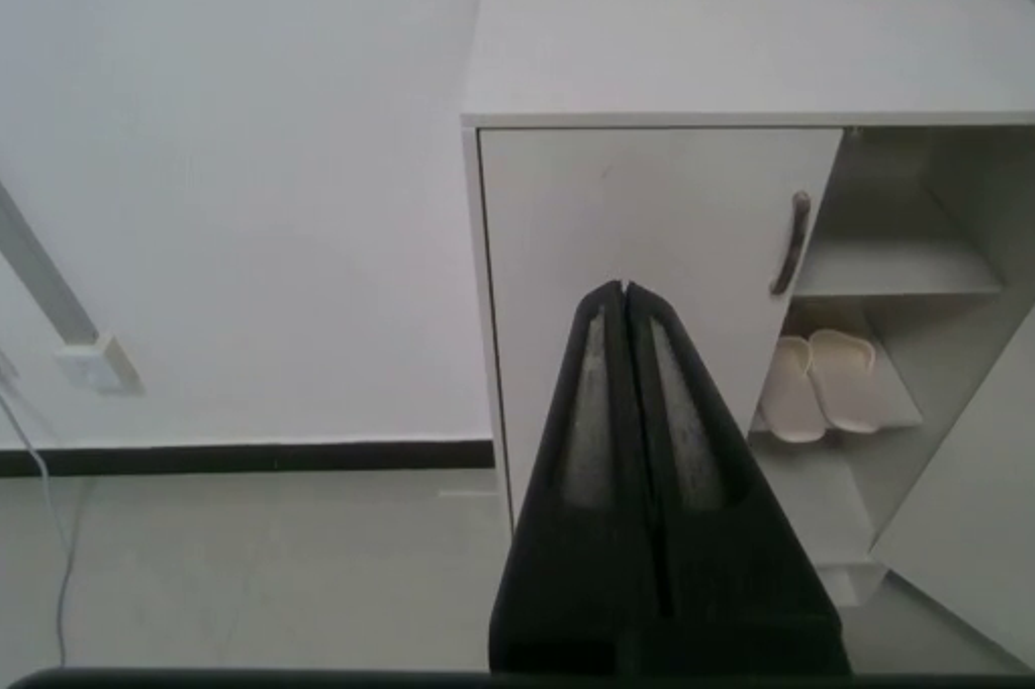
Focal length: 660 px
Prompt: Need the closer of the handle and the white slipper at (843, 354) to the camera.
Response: The handle.

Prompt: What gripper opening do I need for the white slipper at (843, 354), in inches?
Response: 2.9 inches.

